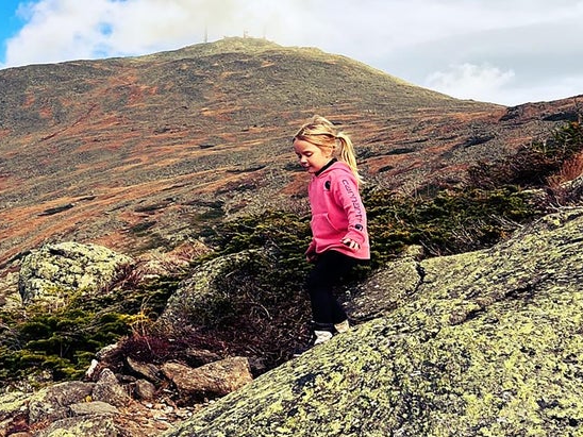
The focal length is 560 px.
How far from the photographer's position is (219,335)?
5.60 metres

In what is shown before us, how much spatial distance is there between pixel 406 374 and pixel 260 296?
3.53 m

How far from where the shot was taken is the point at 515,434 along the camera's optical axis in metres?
2.10

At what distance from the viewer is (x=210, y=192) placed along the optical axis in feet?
84.4

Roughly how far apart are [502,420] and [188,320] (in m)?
4.37

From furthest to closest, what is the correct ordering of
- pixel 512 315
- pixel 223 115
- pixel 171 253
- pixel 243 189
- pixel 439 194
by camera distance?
pixel 223 115 > pixel 243 189 > pixel 171 253 > pixel 439 194 > pixel 512 315

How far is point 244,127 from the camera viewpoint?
55366 millimetres

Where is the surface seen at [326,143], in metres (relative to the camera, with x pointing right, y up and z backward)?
(0.29, 0.63, -4.73)

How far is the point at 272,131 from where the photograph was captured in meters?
51.0

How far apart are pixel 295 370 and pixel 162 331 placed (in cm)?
307

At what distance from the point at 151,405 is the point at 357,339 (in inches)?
81.3

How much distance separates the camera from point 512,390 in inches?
89.3

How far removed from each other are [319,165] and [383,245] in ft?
5.05

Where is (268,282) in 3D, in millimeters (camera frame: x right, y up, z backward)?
(-246, -686, -6066)

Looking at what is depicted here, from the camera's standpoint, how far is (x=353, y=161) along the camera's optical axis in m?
4.74

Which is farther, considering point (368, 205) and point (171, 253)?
point (171, 253)

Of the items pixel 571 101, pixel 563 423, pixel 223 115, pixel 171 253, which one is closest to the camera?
pixel 563 423

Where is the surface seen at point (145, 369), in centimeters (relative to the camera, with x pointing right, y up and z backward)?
(-125, -129, -483)

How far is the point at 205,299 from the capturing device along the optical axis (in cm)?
621

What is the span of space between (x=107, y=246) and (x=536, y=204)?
16541 millimetres

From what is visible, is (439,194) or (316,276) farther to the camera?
(439,194)

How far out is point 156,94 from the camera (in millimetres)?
74840
